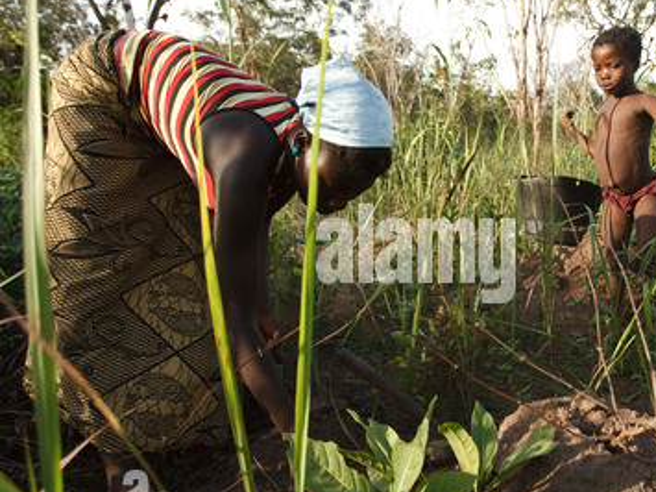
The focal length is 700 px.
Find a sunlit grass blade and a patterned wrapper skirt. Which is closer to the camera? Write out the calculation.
Sunlit grass blade: pixel (220, 335), depth ≈ 90.9 cm
Patterned wrapper skirt: pixel (126, 267), depth ≈ 162.3 cm
Depths: 90.9 < 162.3
Closer: sunlit grass blade
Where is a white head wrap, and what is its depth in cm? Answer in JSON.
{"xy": [346, 106], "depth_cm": 138.5}
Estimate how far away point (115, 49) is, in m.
1.61
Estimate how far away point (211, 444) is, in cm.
167.7
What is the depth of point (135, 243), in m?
1.64
